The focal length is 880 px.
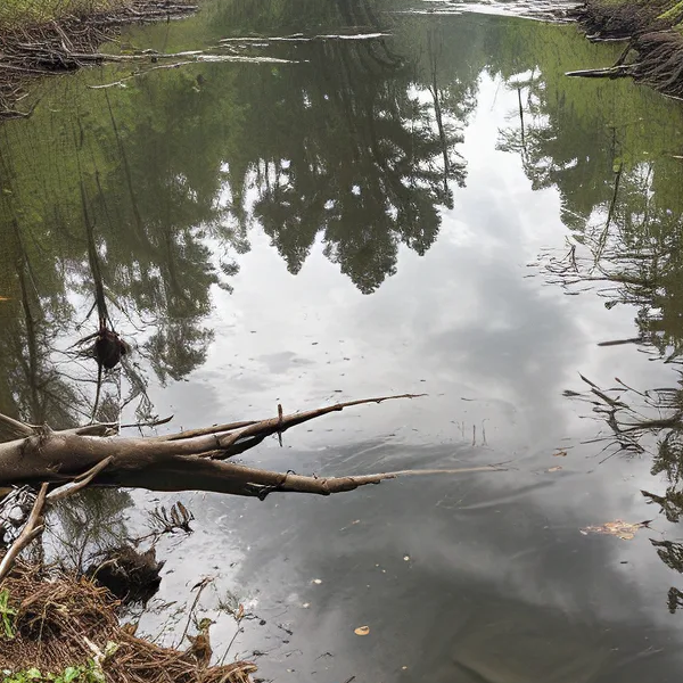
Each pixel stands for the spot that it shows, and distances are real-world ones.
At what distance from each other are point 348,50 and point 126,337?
12.0 metres

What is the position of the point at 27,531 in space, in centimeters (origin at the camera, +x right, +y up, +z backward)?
(-102, -62, -300)

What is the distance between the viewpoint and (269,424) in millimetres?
3849

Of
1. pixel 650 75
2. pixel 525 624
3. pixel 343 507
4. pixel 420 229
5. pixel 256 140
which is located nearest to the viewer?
pixel 525 624

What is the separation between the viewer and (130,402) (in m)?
4.68

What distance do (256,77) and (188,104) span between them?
194cm

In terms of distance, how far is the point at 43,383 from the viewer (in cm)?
485

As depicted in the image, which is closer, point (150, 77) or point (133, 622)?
point (133, 622)

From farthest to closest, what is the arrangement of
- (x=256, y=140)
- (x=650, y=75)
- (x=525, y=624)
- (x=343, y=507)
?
(x=650, y=75), (x=256, y=140), (x=343, y=507), (x=525, y=624)

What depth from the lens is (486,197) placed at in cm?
807

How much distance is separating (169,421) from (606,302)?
9.46ft

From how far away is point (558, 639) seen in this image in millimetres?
2930

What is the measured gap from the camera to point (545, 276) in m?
6.10

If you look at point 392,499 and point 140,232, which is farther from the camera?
point 140,232

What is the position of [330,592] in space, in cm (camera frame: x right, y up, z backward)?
(-3, -91, -323)

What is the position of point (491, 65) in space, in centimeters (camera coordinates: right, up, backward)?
(253, 466, -1458)

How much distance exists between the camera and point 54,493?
3.33m

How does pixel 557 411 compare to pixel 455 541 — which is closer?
pixel 455 541

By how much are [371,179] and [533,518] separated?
18.6 ft

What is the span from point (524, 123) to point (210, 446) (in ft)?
27.2

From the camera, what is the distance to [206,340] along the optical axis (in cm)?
538

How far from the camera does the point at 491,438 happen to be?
417 cm

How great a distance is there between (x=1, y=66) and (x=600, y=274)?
9.69 metres
